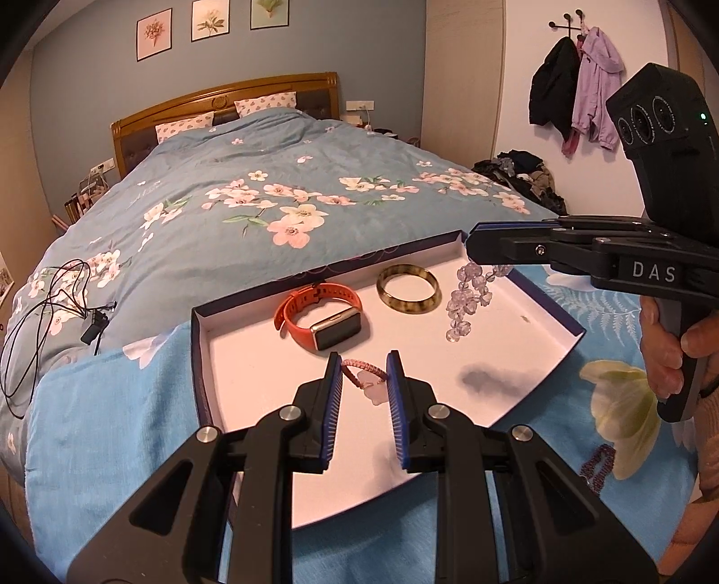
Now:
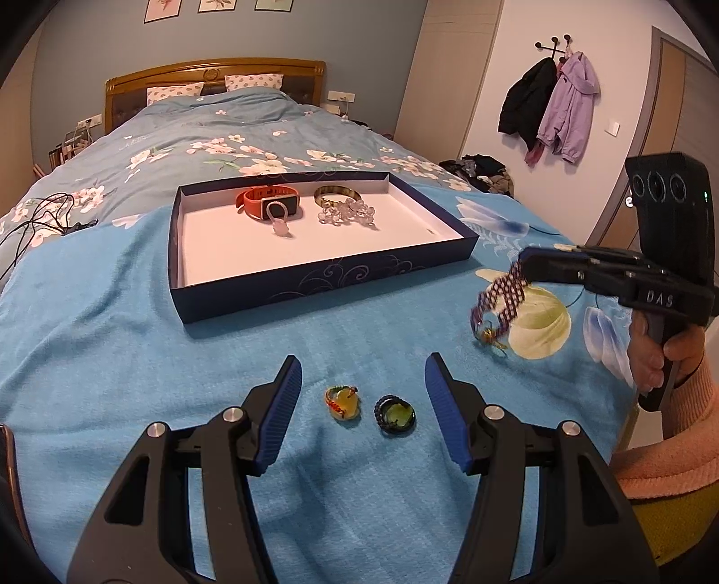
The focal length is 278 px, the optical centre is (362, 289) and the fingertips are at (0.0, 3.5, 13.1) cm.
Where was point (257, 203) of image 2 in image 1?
[306, 332]
